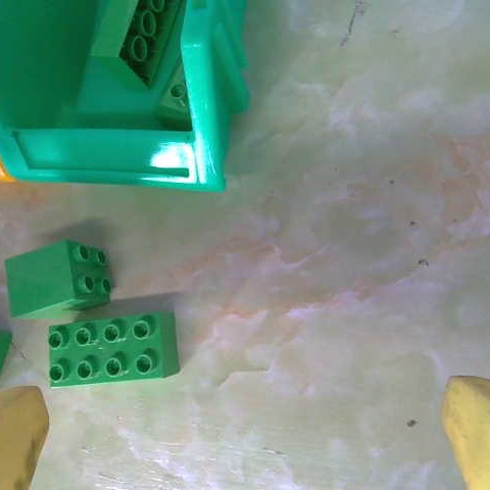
Hit the green lego brick at column 123, row 347 sideways toward the farthest side edge of the frame. Which way is that, right or left?
Answer:
right
Ignoring the half of the frame that the green lego brick at column 123, row 347 is in, which half remains to look at, right or left?
Answer:
right
If the green container at column 75, row 107 were knocked straight sideways toward the farther of the photo's left and right edges, which edge would it head for, right or left?
Answer:
right
To tow the green container at column 75, row 107 toward the nearer side edge of the picture, do you pull it right?
Answer:
no
